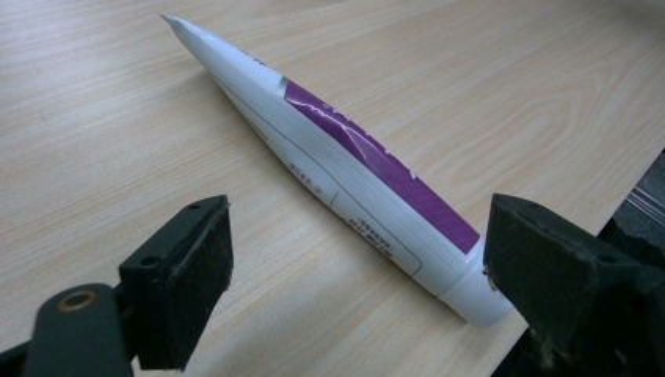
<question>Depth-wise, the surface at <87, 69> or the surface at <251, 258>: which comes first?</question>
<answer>the surface at <251, 258></answer>
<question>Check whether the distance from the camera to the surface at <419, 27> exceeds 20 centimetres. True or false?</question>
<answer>true</answer>
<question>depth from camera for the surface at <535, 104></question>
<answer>~23.0 centimetres</answer>
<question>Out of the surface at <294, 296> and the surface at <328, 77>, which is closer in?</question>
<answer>the surface at <294, 296></answer>
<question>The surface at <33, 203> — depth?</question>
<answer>~13.8 centimetres</answer>
